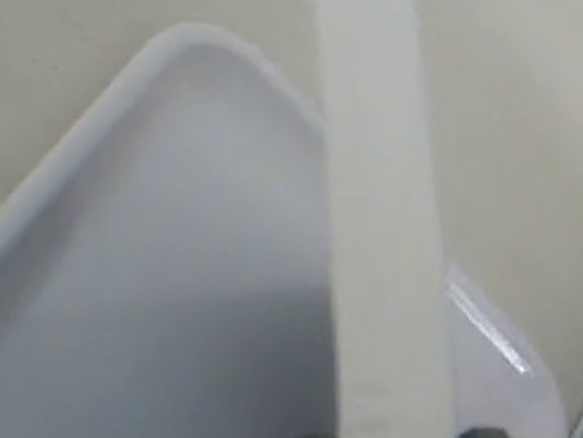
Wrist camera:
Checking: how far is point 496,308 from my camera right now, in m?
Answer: I'd estimate 0.367 meters.
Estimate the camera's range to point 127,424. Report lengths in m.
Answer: The camera is 0.249 meters from point 127,424.
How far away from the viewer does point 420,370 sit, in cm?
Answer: 9.8 centimeters, roughly.
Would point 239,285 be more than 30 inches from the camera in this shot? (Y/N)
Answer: N
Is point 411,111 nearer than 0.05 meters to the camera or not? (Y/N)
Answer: N
